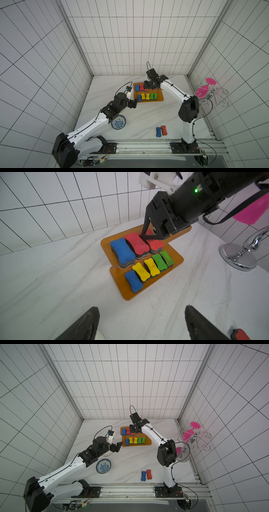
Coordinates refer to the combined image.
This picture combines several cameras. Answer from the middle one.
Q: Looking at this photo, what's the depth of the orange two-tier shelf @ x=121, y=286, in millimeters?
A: The camera is 319 mm from the orange two-tier shelf @ x=121, y=286.
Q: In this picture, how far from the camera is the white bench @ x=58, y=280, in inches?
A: 13 in.
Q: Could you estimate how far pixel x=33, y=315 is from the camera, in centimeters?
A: Close to 26 cm.
